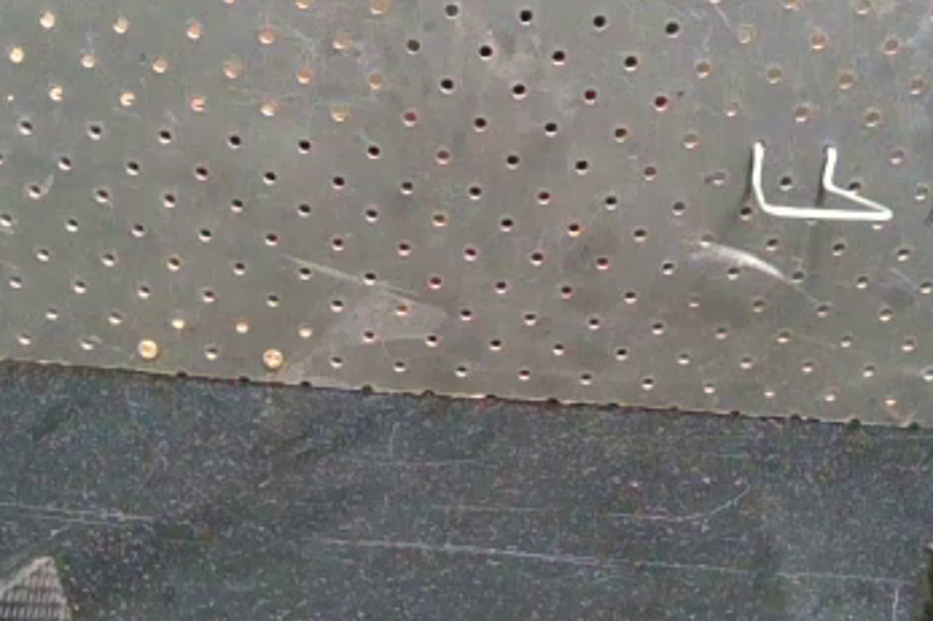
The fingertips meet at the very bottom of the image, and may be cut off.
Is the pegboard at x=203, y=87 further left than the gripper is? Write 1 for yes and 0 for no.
1
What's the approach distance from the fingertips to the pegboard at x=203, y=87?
0.235 meters
